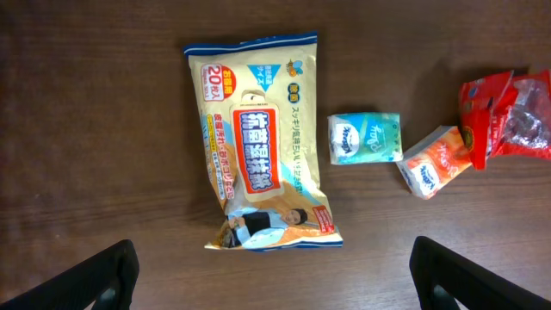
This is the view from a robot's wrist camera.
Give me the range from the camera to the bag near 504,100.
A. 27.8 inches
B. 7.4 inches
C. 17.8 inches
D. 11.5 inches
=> D
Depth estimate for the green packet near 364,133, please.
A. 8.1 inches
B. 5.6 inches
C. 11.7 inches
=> C
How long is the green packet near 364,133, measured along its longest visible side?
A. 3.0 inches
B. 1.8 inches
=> A
